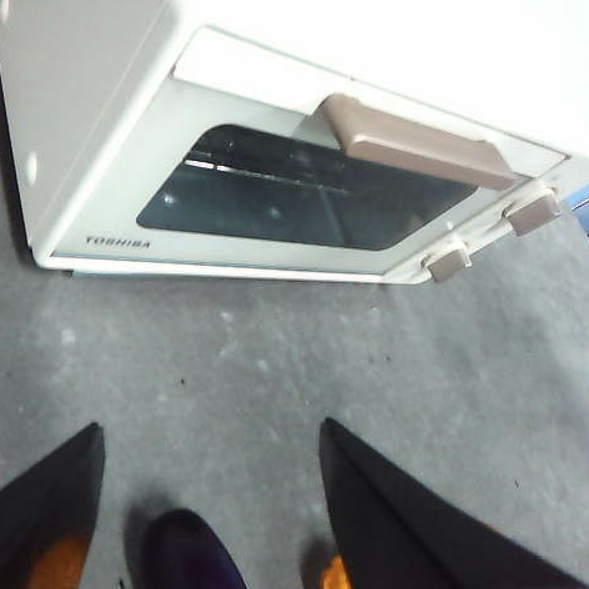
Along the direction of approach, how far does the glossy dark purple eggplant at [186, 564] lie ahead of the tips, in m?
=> 0.111 m
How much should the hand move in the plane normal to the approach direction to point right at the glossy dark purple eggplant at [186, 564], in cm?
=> 1.5 cm left, 14.8 cm down
